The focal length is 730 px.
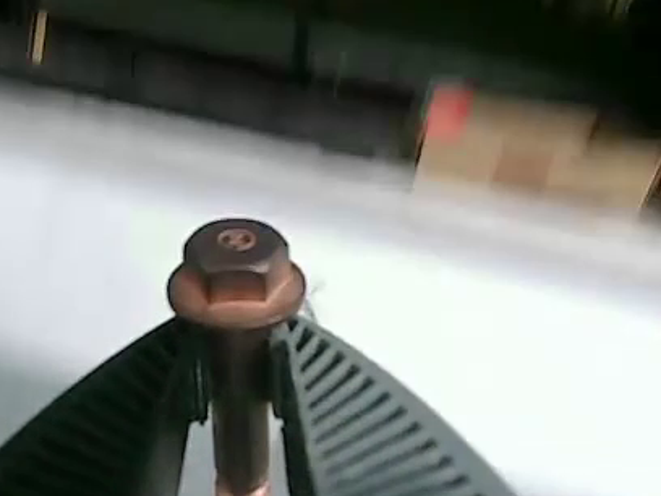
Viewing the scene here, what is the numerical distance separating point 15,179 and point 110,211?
3.51 inches

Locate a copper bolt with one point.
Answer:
(237, 305)

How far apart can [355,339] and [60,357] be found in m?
0.264

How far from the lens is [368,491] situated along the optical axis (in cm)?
8.5

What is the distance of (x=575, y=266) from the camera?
611 millimetres

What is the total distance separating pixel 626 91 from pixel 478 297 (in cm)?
25.5

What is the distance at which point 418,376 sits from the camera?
26.14 inches

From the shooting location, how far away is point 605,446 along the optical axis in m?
0.676

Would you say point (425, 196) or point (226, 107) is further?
point (226, 107)

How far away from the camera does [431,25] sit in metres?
0.701

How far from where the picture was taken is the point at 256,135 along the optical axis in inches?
28.24

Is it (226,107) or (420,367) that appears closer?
(420,367)

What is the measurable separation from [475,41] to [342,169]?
186mm

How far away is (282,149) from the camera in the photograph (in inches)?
27.17

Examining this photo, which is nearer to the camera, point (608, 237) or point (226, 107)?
point (608, 237)

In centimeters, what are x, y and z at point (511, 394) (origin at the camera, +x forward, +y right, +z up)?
(66.3, 15.5, -12.7)

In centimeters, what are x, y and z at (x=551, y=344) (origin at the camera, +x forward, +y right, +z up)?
(63.9, 18.4, -8.0)

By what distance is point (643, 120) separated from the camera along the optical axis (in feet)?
2.355
